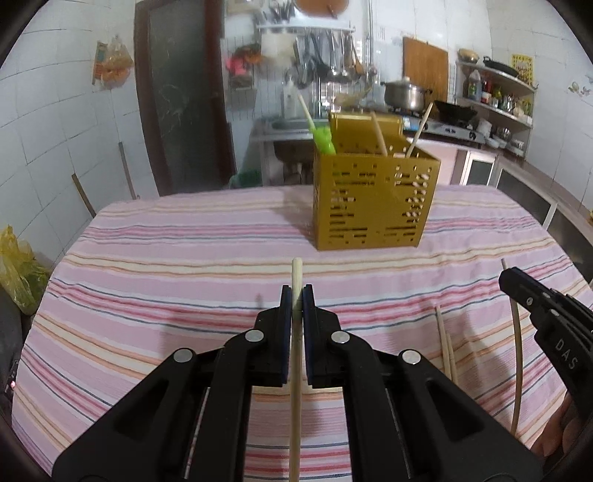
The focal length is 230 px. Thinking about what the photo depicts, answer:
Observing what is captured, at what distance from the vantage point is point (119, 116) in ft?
3.650

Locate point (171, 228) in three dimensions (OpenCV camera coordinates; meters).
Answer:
(-0.204, -0.012, 0.336)

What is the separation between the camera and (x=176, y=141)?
1353 millimetres

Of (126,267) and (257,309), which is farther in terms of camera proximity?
(126,267)

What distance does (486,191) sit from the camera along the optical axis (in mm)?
439

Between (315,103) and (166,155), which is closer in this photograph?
(315,103)

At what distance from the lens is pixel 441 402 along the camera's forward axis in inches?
1.68

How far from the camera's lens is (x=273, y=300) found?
23.5cm

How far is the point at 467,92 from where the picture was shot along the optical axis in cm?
115.7

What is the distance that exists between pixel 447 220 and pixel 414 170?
0.173 meters

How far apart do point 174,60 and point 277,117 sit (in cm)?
84.5

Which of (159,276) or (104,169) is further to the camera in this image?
(104,169)

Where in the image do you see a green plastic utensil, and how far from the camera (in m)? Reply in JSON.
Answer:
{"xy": [322, 139], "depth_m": 0.213}

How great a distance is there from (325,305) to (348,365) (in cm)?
17.1

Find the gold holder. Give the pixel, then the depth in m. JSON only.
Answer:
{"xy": [374, 200], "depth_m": 0.259}

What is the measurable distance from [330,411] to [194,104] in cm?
163.9

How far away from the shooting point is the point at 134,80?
3.263 feet

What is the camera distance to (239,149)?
4.736 ft

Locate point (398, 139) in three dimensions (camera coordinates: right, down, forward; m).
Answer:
(0.148, -0.139, 0.285)
